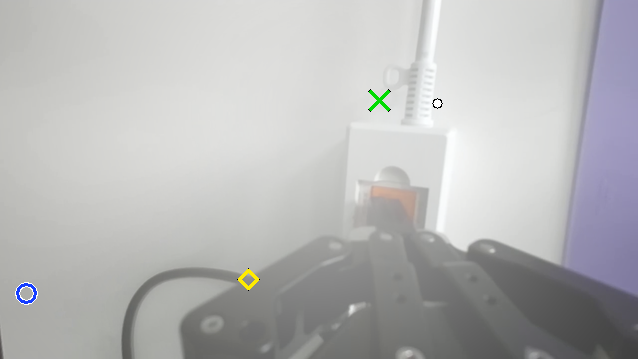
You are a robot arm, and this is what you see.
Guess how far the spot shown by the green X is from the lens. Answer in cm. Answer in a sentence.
The spot shown by the green X appears at a camera distance of 20.3 cm.
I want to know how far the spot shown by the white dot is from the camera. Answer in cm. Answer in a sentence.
In this image, the depth of the spot shown by the white dot is roughly 19.2 cm.
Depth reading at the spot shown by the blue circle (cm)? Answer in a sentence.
The spot shown by the blue circle sits 35.1 cm from the camera.
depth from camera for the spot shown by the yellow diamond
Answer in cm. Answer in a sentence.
The z-distance from the camera to the spot shown by the yellow diamond is 10.2 cm.
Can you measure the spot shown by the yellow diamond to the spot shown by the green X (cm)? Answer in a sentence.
The spot shown by the yellow diamond and the spot shown by the green X sit about 13.4 cm from each other.
